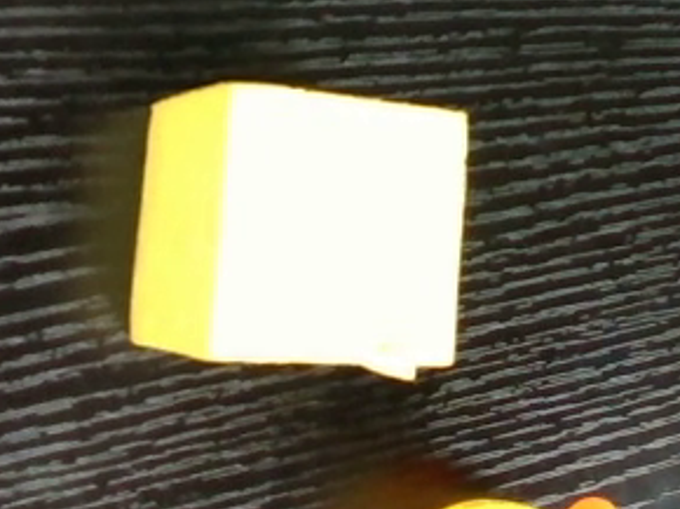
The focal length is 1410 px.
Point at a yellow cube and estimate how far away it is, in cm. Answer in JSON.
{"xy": [301, 221], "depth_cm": 19.0}
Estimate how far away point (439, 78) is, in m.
0.243
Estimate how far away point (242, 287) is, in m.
0.185
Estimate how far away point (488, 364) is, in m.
0.241
